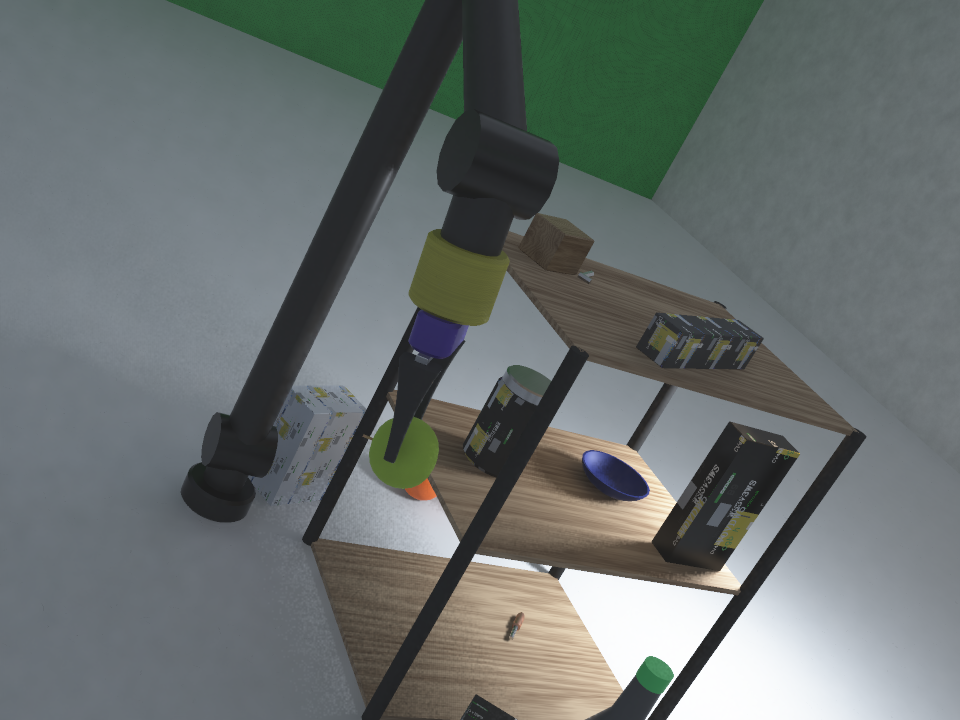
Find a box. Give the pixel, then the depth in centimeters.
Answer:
(698, 342), 112.4 centimeters

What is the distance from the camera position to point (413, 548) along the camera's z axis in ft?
5.08

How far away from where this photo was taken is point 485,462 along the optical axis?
4.162 feet

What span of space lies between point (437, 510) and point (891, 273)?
2593 millimetres

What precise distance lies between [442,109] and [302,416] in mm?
3246

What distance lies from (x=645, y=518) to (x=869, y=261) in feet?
9.09

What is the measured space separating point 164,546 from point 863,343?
3.01 meters

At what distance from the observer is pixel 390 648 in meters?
1.32

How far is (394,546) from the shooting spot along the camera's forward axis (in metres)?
1.53

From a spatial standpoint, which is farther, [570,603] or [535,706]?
[570,603]

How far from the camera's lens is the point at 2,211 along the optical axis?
6.125ft

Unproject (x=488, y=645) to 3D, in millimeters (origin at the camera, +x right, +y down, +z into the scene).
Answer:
(11, 374, 1416)

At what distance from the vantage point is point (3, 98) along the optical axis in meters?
2.33

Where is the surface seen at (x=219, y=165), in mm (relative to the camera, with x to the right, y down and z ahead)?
(-628, -469, 2610)

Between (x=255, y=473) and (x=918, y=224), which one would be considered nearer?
(x=255, y=473)

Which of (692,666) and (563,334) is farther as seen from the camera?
(692,666)

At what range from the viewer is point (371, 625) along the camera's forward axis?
1339 mm

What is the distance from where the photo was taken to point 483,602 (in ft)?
4.91
